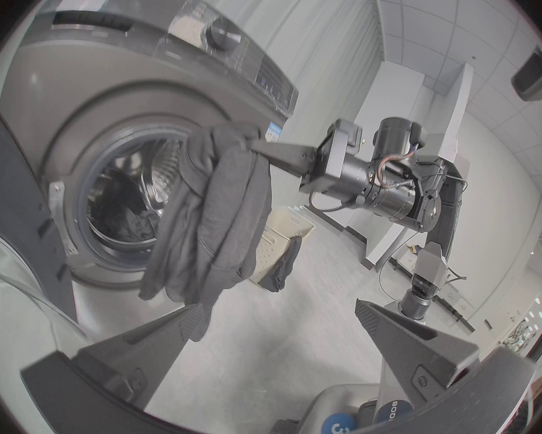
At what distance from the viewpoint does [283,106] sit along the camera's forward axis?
1.227 feet

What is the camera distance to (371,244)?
1859mm

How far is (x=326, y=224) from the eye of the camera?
2.44 metres

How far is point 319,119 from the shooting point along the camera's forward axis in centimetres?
142.7

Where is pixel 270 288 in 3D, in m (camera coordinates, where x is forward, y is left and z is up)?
(0.726, 0.005, -0.342)

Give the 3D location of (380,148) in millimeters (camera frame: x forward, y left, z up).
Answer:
(164, -133, 85)

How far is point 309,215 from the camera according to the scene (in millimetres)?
2457

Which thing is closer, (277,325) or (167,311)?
(167,311)

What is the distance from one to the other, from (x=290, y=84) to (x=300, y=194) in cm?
186.8

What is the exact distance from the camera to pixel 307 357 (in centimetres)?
55.0

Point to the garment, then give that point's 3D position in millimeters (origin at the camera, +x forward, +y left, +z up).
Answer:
[216,215], at (151, 53, 2)

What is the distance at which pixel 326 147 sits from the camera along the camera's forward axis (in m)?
0.14

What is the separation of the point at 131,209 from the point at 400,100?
10.467 ft

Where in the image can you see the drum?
(123, 210)

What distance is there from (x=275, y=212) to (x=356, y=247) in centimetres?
171.6

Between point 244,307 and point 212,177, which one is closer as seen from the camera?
point 212,177

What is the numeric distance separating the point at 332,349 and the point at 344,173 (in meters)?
0.88

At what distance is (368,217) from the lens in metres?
2.41
